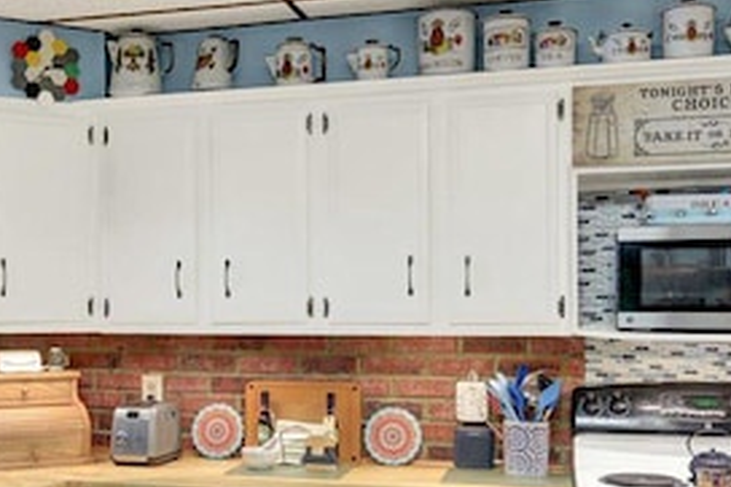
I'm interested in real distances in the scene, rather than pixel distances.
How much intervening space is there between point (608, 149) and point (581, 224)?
35 centimetres

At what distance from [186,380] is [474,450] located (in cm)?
107

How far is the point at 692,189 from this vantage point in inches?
130

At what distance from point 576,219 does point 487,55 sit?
0.59 meters

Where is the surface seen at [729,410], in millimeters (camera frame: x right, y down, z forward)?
(1119, 524, 3199)

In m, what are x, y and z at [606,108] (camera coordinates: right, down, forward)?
(0.71, -0.40, 3.11)

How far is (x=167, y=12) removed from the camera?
10.9ft

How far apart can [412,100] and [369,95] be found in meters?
0.14

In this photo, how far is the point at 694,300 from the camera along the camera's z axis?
307 centimetres

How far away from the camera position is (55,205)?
3281 millimetres

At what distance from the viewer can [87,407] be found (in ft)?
11.7

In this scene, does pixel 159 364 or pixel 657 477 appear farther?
pixel 159 364

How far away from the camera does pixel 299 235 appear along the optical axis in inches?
127

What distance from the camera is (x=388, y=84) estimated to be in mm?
3201

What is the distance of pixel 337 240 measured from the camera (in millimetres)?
3213

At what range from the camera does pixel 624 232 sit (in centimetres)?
313

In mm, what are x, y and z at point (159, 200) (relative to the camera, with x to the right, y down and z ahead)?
(-704, -147, 3321)

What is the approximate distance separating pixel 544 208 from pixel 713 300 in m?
0.56

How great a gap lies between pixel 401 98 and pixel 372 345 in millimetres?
859
